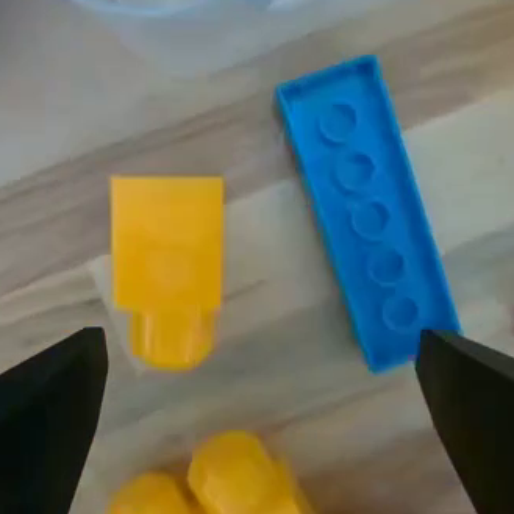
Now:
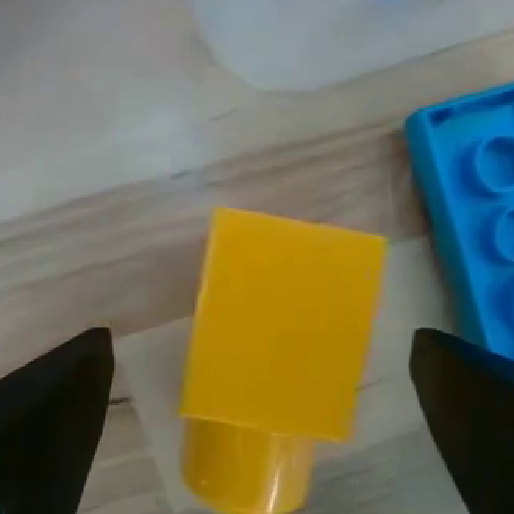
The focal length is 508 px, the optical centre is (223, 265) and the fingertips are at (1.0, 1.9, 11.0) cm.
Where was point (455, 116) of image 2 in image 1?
[304, 90]
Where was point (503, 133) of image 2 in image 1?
[340, 100]
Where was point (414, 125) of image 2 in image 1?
[277, 98]
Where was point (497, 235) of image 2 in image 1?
[338, 172]
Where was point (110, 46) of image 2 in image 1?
[65, 55]
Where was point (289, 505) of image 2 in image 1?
[200, 354]
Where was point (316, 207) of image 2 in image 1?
[220, 159]
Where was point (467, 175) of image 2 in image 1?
[318, 131]
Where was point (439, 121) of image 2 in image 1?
[292, 94]
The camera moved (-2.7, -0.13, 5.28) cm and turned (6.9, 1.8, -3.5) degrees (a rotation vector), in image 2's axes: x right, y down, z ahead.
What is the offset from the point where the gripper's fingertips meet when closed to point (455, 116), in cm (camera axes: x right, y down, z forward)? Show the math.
In image 1: (304, 90)
Lens distortion: small
With the camera's turn undone = (304, 90) rotated by (-6.9, -1.8, 3.5) degrees = (294, 161)
Disparity in x = 294 − 455 = -161 px
Pixels from centre = 294 − 223 = 71 px
Depth = (focal length × move right − pixels from centre × move ahead) ÷ disparity = (508 × (-2.7) − 71 × 5.28) ÷ (-161) = (-1371.6 − 374.88) ÷ (-161) = -1746.48 ÷ (-161) = 10.8 cm
Right of the camera = (x − centre x) × depth ÷ focal length = (455 − 223) × 10.8 ÷ 508 = 4.9 cm
Down from the camera = (y − centre y) × depth ÷ focal length = (116 − 265) × 10.8 ÷ 508 = -3.2 cm
From the fingertips = (right, down, depth) − fingertips = (4.9, -3.2, 10.8) − (1.0, 1.9, 11.0) = (3.9, -5.1, -0.2) cm
Between the fingers? no
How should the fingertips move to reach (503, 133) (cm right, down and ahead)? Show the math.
In image 1: (340, 100)
Lens distortion: small
With the camera's turn undone = (340, 100) rotated by (-6.9, -1.8, 3.5) degrees = (328, 173)
Disparity in x = 328 − 503 = -175 px
Pixels from centre = 328 − 223 = 105 px
Depth = (focal length × move right − pixels from centre × move ahead) ÷ disparity = (508 × (-2.7) − 105 × 5.28) ÷ (-175) = (-1371.6 − 554.4) ÷ (-175) = -1926 ÷ (-175) = 11.0 cm
Right of the camera = (x − centre x) × depth ÷ focal length = (503 − 223) × 11.0 ÷ 508 = 6.1 cm
Down from the camera = (y − centre y) × depth ÷ focal length = (133 − 265) × 11.0 ÷ 508 = -2.9 cm
From the fingertips = (right, down, depth) − fingertips = (6.1, -2.9, 11.0) − (1.0, 1.9, 11.0) = (5.1, -4.8, 0.0) cm
Between the fingers? no
